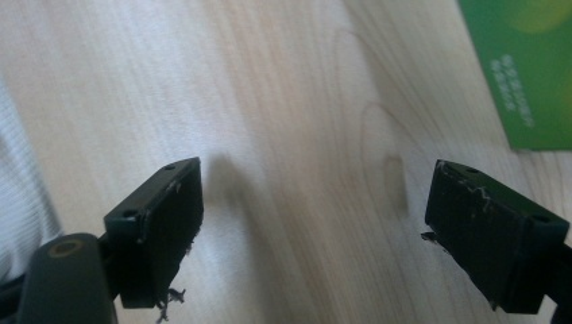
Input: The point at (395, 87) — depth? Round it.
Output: Approx. 11 centimeters.
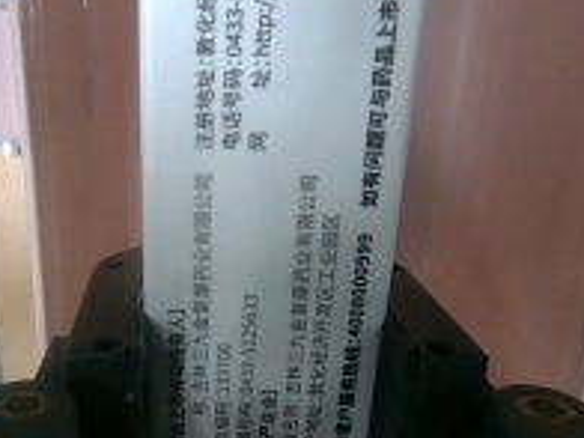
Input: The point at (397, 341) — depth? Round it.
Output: Approx. 8 centimeters.
